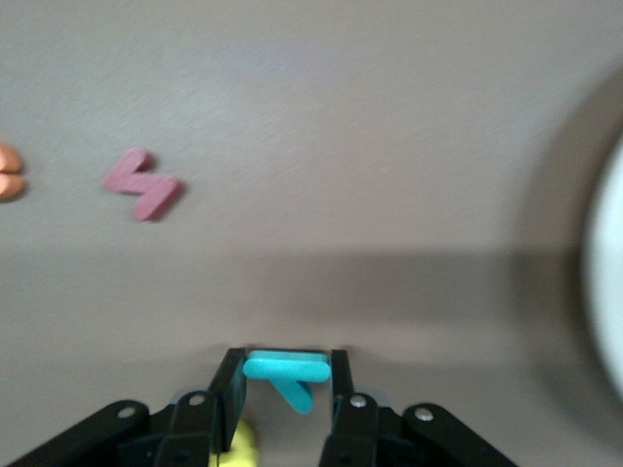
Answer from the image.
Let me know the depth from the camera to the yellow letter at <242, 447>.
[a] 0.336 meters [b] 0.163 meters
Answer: [b] 0.163 meters
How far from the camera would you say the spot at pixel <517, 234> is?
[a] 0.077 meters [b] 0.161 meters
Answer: [b] 0.161 meters
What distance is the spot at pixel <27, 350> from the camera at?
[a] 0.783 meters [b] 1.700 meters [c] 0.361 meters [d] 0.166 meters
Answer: [d] 0.166 meters
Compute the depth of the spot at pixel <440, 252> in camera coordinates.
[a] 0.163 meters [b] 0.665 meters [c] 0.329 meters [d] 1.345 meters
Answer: [a] 0.163 meters
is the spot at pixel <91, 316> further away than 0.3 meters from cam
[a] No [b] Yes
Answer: [a] No
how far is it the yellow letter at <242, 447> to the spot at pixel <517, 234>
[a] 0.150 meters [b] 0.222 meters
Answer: [a] 0.150 meters
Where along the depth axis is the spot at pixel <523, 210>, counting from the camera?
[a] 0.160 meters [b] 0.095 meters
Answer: [a] 0.160 meters
